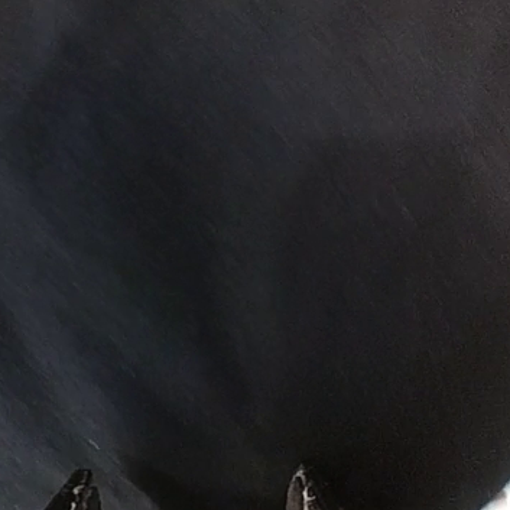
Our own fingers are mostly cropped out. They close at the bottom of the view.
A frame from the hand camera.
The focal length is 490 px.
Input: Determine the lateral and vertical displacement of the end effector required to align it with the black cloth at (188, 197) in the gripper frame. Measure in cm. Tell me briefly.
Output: 0.1cm left and 5.4cm up, then it's aligned.
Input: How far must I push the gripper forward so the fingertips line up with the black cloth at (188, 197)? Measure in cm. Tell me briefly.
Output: 2.5cm or so.
